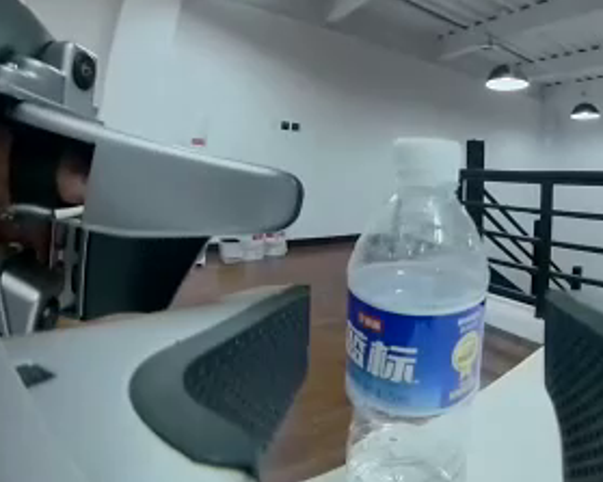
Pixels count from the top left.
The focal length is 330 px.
Measure pixel x=141, y=65 to pixel x=476, y=20, straight line. Answer in centimetres. Answer in JSON.
=> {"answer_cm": 360}
Let me check the distance from pixel x=247, y=31 to pixel x=359, y=87. Answer in centimetres. Answer in JSON.
=> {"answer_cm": 136}
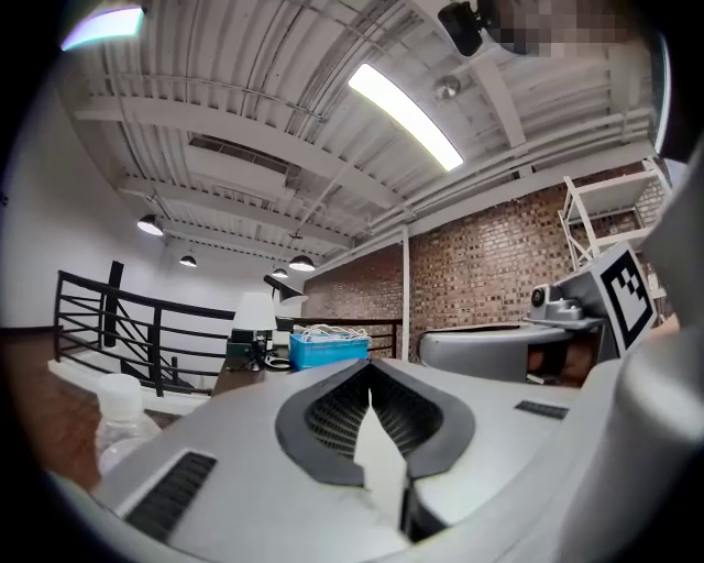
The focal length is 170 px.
Measure pixel x=496, y=285 to pixel x=409, y=132, straight line. Answer in centimetres. Answer in JSON.
=> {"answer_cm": 174}
Let me check the distance from pixel x=369, y=244 to pixel x=237, y=344. Answer in centimetres. Answer in JSON.
=> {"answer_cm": 278}
